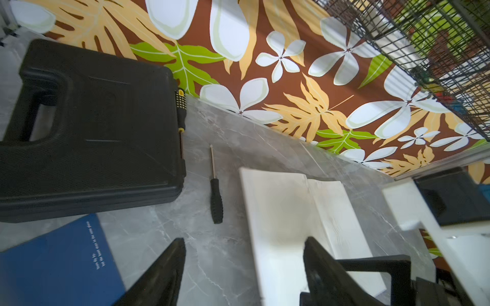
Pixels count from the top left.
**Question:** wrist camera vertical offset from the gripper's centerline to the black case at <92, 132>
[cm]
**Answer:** 1.0 cm up

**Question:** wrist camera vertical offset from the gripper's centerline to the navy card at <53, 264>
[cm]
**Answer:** 10.8 cm down

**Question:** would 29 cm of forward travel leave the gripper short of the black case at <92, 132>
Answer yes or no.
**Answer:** no

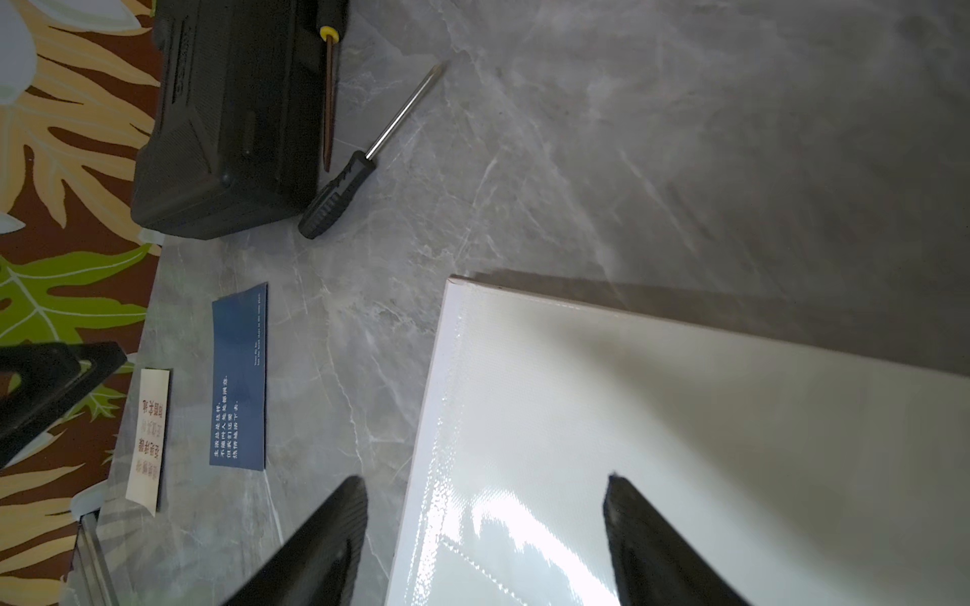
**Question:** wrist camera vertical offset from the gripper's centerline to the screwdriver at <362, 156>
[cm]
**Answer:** 6.7 cm up

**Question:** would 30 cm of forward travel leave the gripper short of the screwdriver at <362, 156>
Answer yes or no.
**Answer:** no

